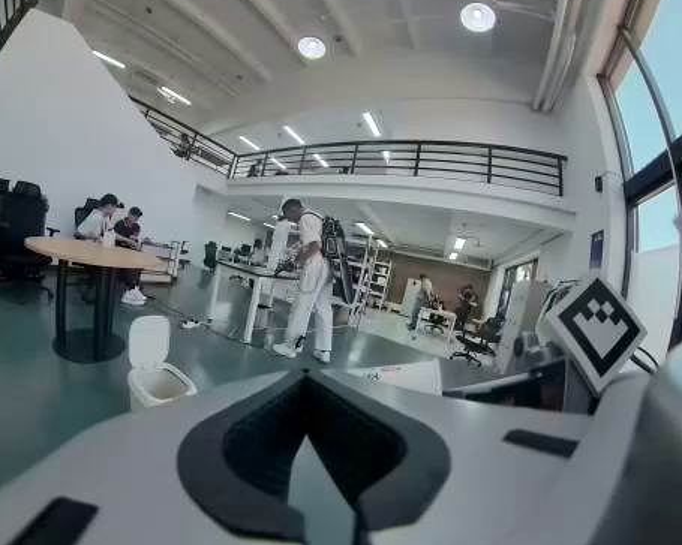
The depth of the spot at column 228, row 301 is 340.6 cm.
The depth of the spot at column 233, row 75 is 490.0 cm.
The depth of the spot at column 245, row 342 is 214.7 cm.
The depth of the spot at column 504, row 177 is 343.9 cm.
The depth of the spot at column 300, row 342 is 221.2 cm.
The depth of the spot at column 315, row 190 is 433.5 cm.
